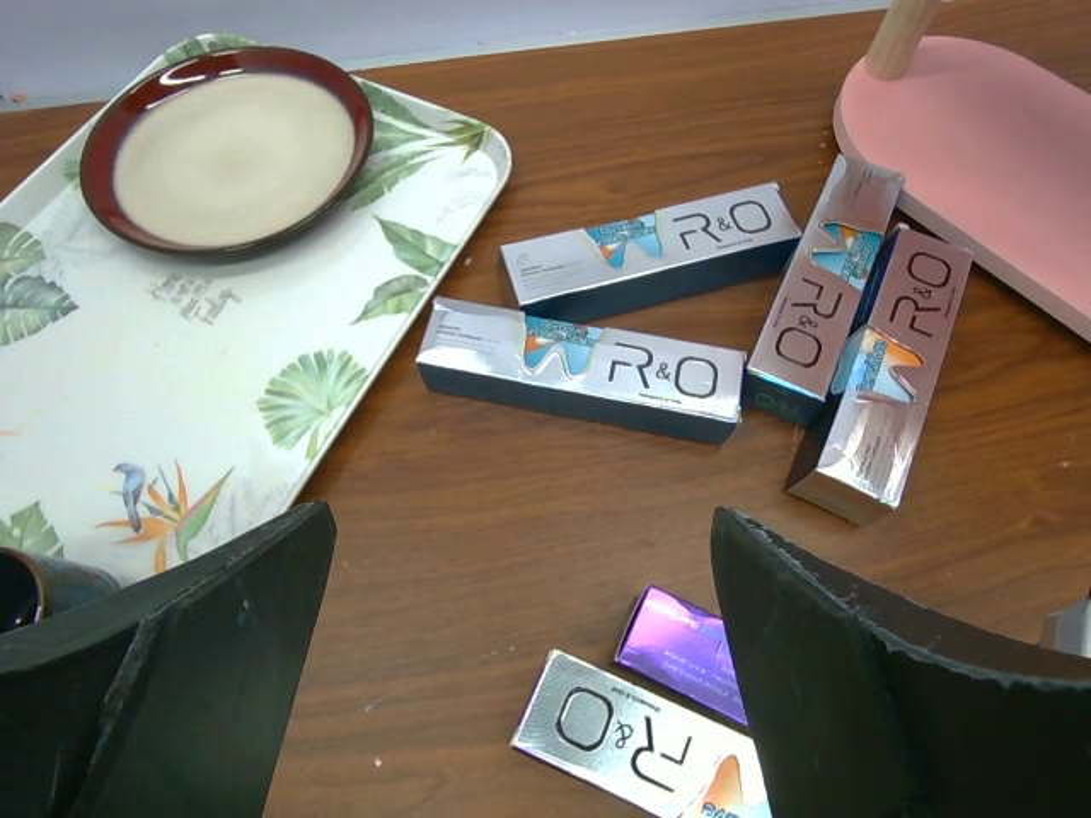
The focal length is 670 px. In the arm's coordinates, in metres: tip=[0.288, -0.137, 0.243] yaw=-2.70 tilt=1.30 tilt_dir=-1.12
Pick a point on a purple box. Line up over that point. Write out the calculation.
Purple box: at (672, 643)
Where the gripper would land: (544, 651)
Offset right in the image ≈ 0.062 m
Offset up in the image ≈ -0.003 m
Image right, in the arm's axes = (cos(yaw), sin(yaw)) = (cos(-2.70), sin(-2.70)) = (-0.904, -0.427)
Image up, in the arm's axes = (-sin(yaw), cos(yaw)) = (0.427, -0.904)
Move = offset right × image right + offset up × image up = 0.062 × (-0.904, -0.427) + (-0.003) × (0.427, -0.904) = (-0.057, -0.024) m
New position = tip + move = (0.288, -0.137) + (-0.057, -0.024) = (0.231, -0.161) m
Distance to move = √((-0.057)² + (-0.024)²) = 0.062 m
Lined up to begin with (within 0.02 m)? 0.062 ≥ 0.02, so no
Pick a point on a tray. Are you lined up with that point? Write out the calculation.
Tray: at (179, 391)
Where the gripper would land: (544, 651)
Offset right in the image ≈ -0.226 m
Offset up in the image ≈ 0.151 m
Image right, in the arm's axes = (cos(yaw), sin(yaw)) = (cos(-2.70), sin(-2.70)) = (-0.904, -0.427)
Image up, in the arm's axes = (-sin(yaw), cos(yaw)) = (0.427, -0.904)
Move = offset right × image right + offset up × image up = -0.226 × (-0.904, -0.427) + 0.151 × (0.427, -0.904) = (0.269, -0.040) m
New position = tip + move = (0.288, -0.137) + (0.269, -0.040) = (0.557, -0.177) m
Distance to move = √(0.269² + (-0.040)²) = 0.272 m
Lined up (within 0.02 m)? 0.272 ≥ 0.02, so no
